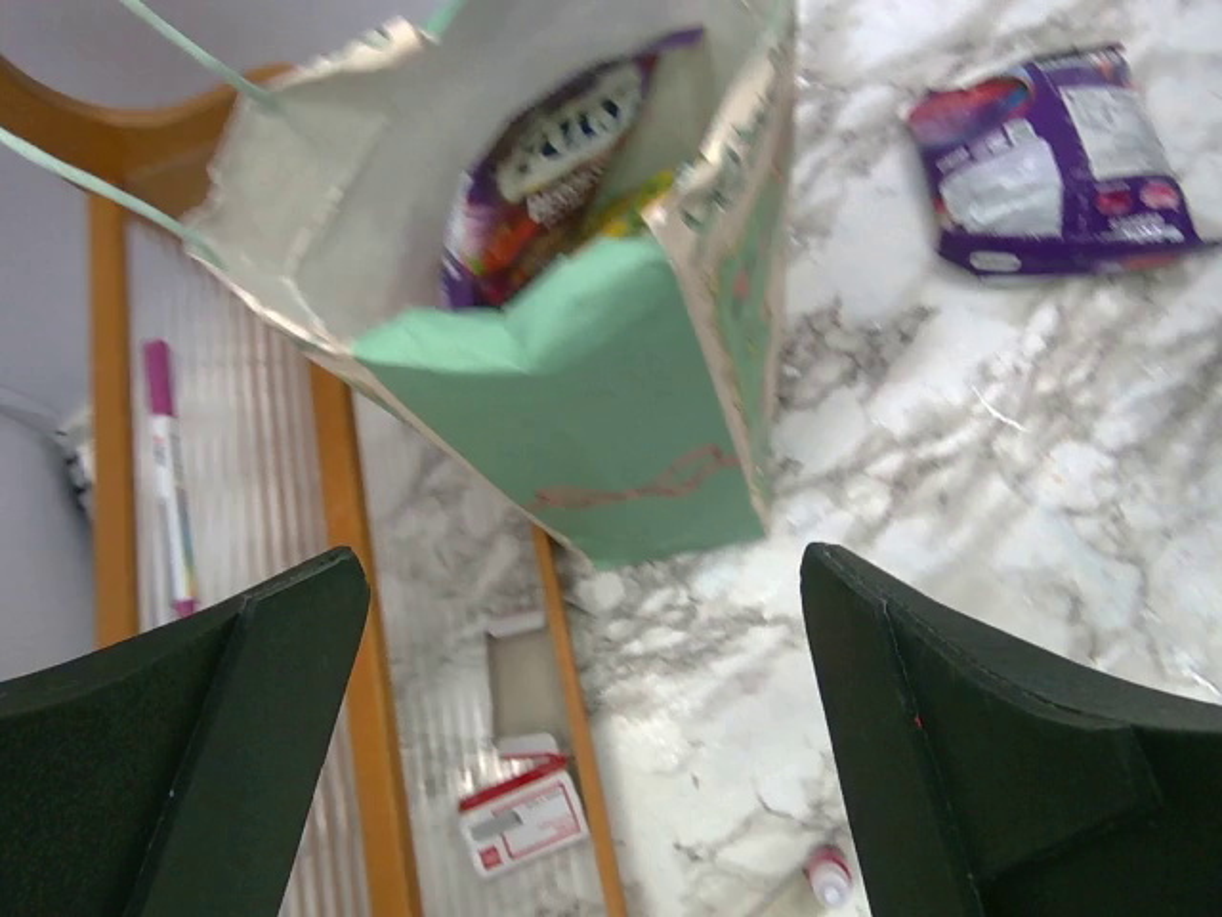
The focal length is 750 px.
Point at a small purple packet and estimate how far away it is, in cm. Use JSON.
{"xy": [1051, 180], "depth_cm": 39.4}
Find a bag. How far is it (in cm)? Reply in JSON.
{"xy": [608, 400], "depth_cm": 25.9}
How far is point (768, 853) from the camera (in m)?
0.394
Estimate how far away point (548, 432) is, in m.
0.273
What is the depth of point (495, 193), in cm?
31.9
